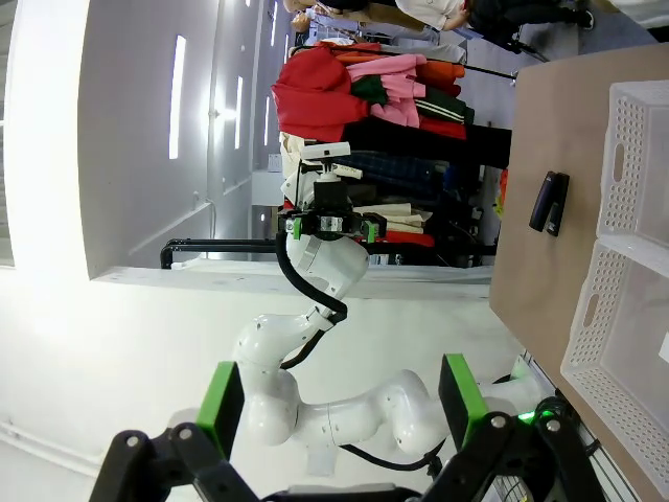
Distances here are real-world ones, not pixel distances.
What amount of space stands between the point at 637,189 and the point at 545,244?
28.0 cm

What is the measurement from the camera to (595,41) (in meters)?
1.31

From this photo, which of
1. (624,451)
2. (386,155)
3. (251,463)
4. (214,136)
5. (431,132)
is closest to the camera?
(624,451)

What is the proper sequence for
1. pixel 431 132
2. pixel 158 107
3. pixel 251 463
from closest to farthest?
1. pixel 431 132
2. pixel 251 463
3. pixel 158 107

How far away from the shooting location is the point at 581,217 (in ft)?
1.83

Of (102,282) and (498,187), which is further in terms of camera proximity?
(498,187)

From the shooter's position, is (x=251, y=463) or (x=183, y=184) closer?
(x=251, y=463)

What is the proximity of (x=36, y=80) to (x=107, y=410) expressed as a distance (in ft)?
6.86

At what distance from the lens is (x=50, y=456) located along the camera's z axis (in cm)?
224.2

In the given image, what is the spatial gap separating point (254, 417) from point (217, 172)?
12.737 ft

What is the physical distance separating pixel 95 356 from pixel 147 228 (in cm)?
103.0

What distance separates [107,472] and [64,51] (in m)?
2.21

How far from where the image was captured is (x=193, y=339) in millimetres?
1892

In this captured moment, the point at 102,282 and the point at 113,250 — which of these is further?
the point at 113,250

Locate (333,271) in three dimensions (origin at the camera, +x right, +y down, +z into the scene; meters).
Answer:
(-0.004, 0.027, 0.691)

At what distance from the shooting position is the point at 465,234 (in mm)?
2631

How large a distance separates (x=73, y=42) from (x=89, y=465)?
3010mm

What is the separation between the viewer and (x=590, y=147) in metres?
0.52

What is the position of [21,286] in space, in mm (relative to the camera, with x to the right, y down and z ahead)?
(-1979, 186, 1792)

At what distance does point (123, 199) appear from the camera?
217.0cm

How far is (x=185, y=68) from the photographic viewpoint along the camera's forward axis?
2891 millimetres

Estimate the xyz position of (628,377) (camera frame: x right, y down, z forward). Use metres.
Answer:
(0.422, 0.174, 0.411)

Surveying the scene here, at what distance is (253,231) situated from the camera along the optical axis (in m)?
5.82
